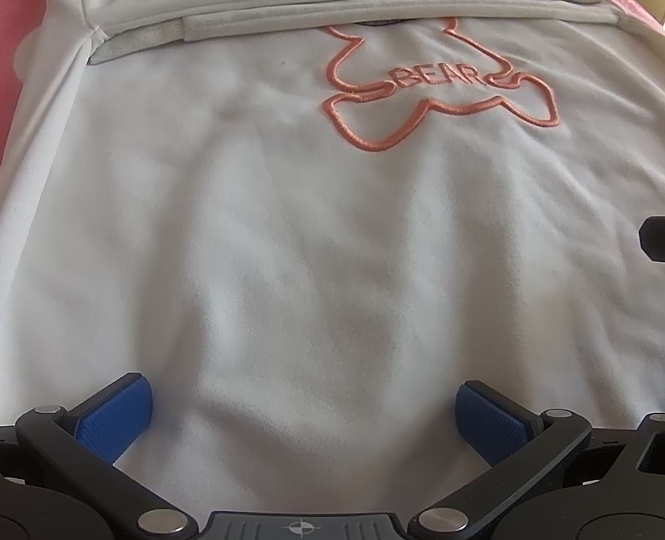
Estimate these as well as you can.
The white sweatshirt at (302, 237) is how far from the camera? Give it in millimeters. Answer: Close to 176 millimeters.
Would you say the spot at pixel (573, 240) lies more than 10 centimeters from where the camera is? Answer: yes
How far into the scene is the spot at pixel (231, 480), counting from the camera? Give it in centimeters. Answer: 12.7 centimeters.
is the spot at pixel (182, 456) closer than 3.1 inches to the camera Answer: no
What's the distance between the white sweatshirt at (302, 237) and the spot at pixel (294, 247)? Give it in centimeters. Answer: 0.6 centimeters
